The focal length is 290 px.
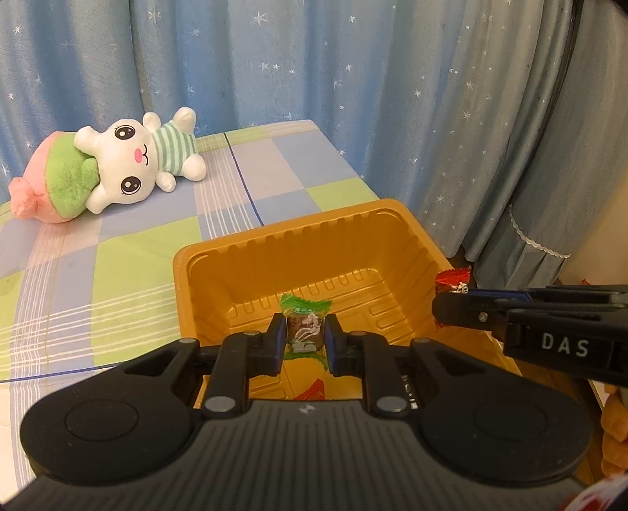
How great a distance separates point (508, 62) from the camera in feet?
2.08

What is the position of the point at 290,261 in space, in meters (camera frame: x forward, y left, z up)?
(0.263, 0.015, -0.011)

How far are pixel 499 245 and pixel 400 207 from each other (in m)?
1.09

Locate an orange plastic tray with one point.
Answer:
(243,252)

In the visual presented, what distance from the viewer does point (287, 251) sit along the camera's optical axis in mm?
256

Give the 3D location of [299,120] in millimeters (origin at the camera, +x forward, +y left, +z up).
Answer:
(591, 17, 277)

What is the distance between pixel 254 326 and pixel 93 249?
0.25m

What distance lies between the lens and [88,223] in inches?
13.61

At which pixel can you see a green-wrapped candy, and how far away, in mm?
[304, 320], 145 mm

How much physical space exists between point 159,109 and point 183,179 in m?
0.22

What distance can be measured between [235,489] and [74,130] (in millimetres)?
722

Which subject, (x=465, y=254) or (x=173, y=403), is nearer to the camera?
(x=173, y=403)

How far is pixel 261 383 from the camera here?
0.22 meters

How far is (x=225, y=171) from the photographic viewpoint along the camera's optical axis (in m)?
0.42

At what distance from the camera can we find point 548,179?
0.75 m

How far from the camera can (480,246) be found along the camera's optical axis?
1.18 metres

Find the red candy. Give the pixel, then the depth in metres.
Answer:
[453,277], 0.161 metres

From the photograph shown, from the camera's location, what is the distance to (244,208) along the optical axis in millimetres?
366

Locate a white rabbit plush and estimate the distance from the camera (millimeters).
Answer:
(130, 169), 329 millimeters

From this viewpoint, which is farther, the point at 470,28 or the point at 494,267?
the point at 494,267

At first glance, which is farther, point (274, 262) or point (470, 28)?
point (470, 28)
